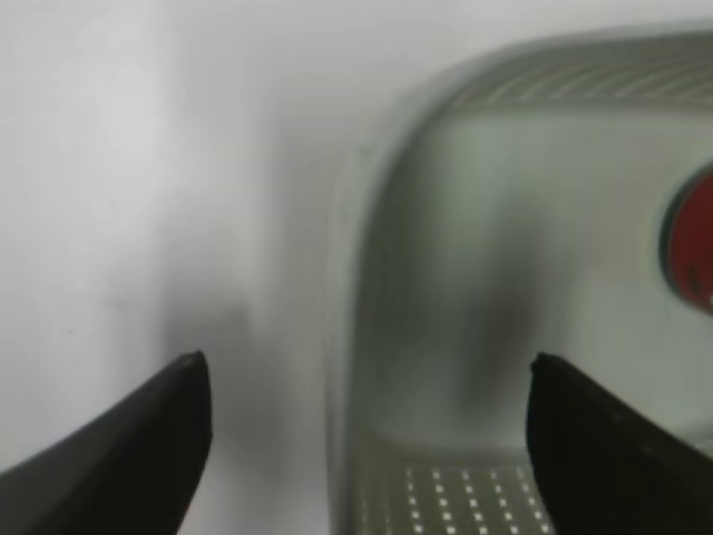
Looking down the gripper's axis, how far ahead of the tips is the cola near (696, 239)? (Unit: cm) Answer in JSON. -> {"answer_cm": 6.6}
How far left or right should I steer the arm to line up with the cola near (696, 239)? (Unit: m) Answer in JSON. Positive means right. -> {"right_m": 0.105}
